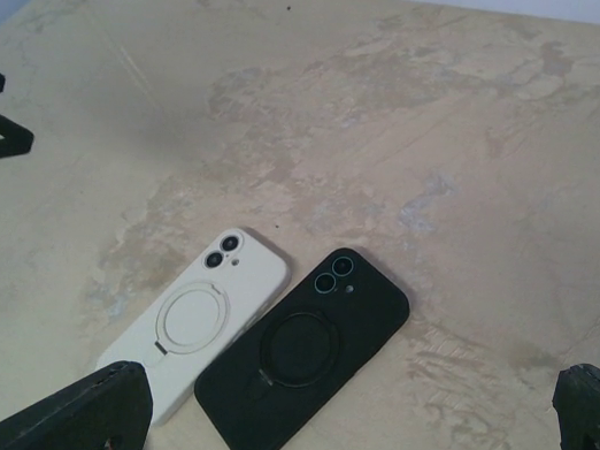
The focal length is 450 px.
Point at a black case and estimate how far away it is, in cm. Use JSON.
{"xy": [262, 389], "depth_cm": 29.6}
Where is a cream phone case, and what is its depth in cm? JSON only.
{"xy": [237, 277], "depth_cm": 34.5}
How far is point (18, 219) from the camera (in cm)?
44.4
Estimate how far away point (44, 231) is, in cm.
42.8
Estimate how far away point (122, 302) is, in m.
0.368
